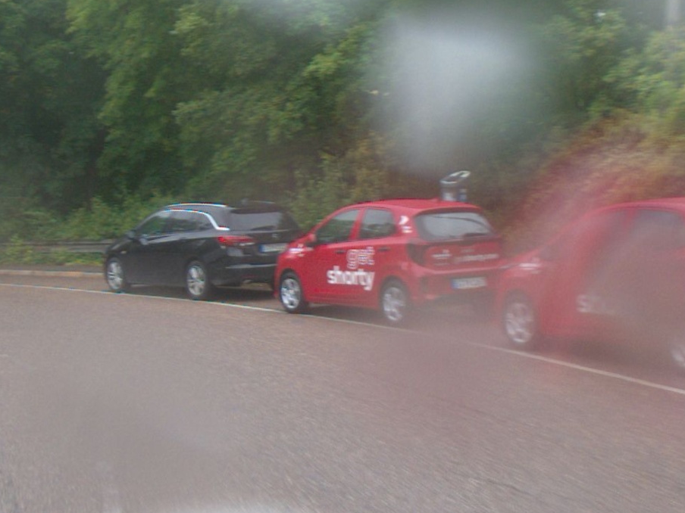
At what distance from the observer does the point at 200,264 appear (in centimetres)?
1940

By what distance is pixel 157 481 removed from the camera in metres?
7.22

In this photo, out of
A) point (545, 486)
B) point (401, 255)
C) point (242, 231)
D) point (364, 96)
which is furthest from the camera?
point (364, 96)

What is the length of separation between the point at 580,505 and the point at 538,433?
74.7 inches

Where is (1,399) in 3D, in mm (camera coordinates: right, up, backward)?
(-2886, -1153, -10427)

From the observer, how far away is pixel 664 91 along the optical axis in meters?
15.3

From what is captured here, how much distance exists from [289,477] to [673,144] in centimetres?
965

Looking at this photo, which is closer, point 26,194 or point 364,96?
point 364,96

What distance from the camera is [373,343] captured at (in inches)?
525

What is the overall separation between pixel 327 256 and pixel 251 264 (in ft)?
9.41

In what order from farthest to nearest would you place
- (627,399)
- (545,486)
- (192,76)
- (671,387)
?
(192,76) → (671,387) → (627,399) → (545,486)

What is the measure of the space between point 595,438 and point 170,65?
2275cm

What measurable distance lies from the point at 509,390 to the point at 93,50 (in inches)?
912

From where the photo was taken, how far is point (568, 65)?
1964cm

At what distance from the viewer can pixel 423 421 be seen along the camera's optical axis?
350 inches

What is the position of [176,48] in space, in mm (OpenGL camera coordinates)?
(-3758, 4525, -27733)

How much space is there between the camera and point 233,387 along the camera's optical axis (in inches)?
422

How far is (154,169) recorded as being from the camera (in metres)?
32.0

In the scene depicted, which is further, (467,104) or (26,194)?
(26,194)

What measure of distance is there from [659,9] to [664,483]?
49.5ft

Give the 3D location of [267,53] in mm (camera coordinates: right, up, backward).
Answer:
(-1493, 3895, -24466)

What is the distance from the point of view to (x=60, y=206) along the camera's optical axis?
33.2 m

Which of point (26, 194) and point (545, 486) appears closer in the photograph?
point (545, 486)
